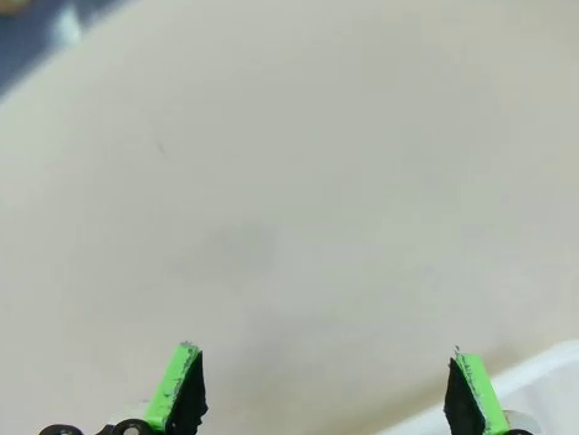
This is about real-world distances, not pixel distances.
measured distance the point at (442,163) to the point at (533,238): 3 inches
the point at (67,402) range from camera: 12 inches
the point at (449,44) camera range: 13 inches
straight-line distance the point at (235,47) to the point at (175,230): 6 inches
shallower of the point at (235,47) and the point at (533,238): The point at (533,238)
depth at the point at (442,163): 12 inches
